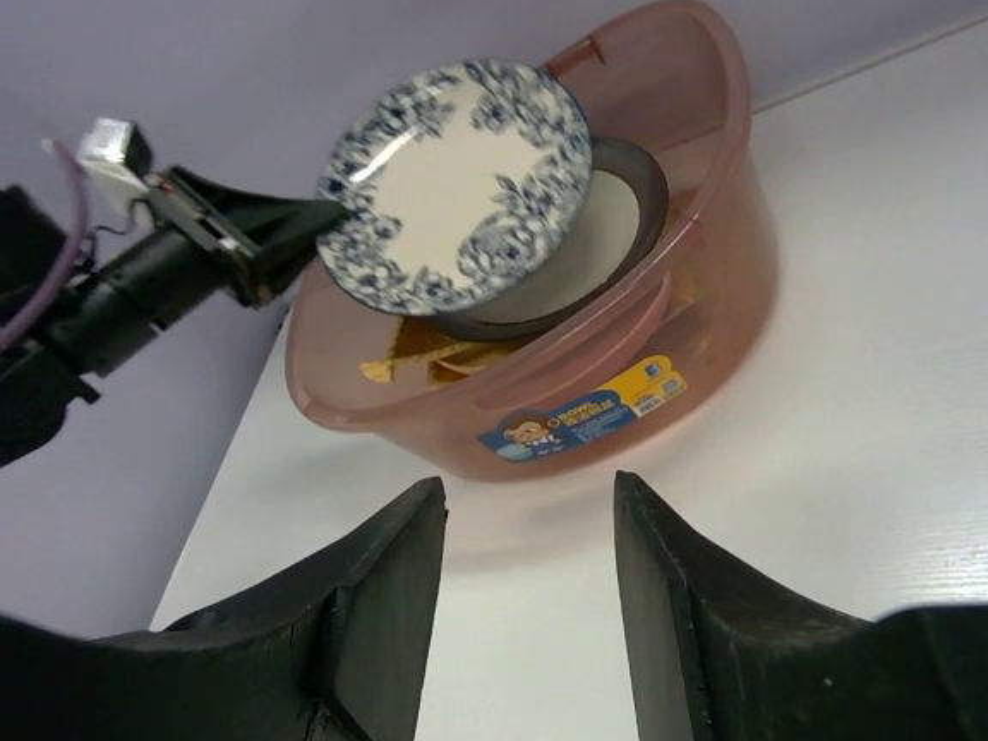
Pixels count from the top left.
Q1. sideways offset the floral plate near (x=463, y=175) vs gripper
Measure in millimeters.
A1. About 54 millimeters left, I think.

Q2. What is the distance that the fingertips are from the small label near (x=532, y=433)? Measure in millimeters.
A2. It measures 311 millimeters.

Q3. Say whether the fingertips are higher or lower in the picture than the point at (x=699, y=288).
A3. The fingertips are lower in the picture.

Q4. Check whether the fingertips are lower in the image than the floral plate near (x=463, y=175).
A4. Yes.

